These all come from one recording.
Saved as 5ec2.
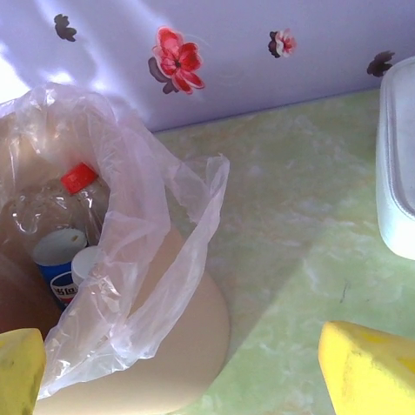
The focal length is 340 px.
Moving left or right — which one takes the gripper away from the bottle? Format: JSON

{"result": "right"}

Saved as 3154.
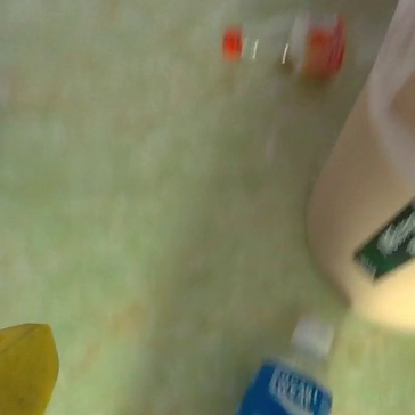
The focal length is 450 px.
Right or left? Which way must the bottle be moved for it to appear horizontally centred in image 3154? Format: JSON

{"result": "left"}

